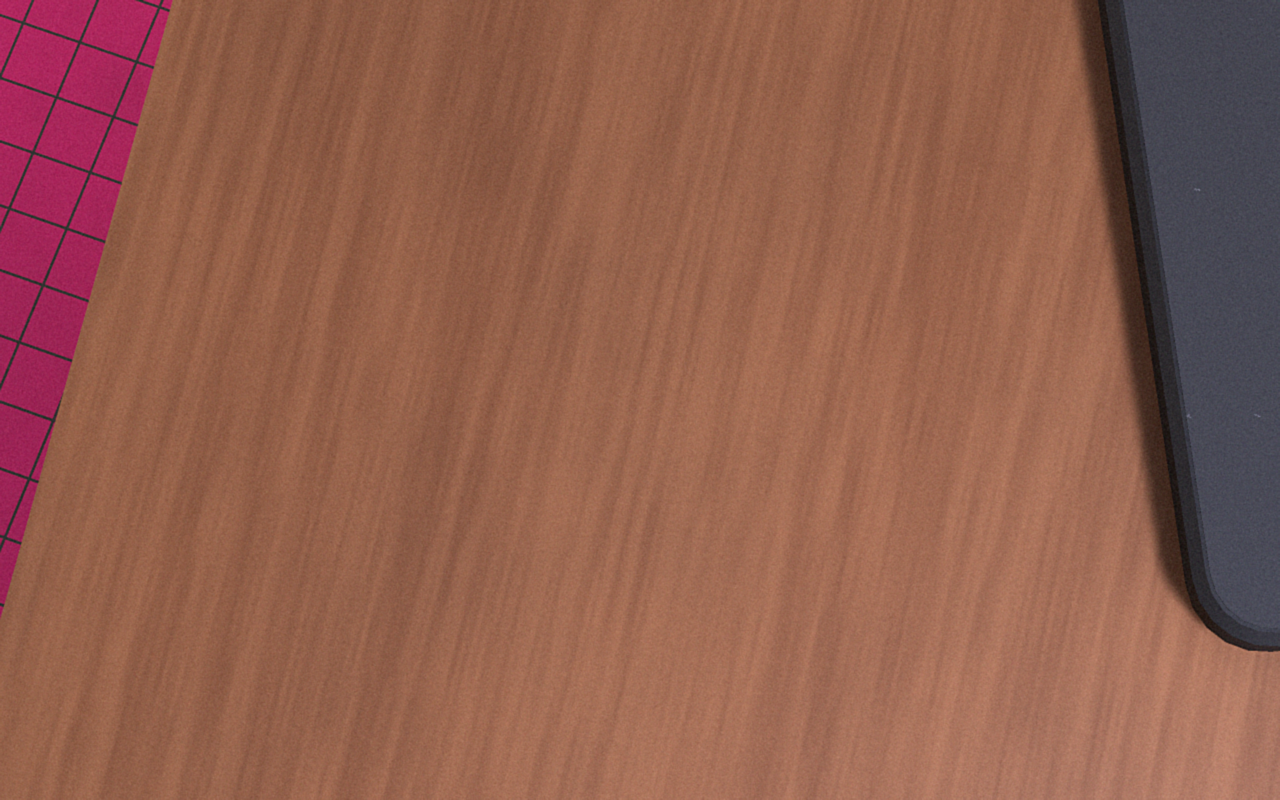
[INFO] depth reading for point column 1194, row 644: 37.3 centimetres
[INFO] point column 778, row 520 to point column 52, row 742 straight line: 9.7 centimetres
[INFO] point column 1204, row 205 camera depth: 37.7 centimetres
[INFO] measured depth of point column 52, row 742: 37.1 centimetres
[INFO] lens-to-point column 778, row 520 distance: 37.7 centimetres
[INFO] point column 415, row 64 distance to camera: 39.1 centimetres
